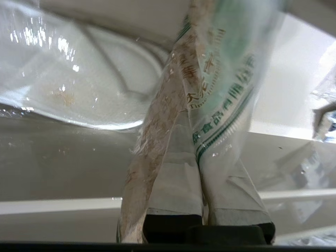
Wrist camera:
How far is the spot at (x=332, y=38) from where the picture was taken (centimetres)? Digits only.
39.7
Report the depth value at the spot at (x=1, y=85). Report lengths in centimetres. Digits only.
26.2
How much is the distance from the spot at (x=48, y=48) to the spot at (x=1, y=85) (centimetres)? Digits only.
7.0
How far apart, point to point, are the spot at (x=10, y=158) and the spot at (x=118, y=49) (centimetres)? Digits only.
17.7
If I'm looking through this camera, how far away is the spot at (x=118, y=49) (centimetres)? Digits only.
27.9
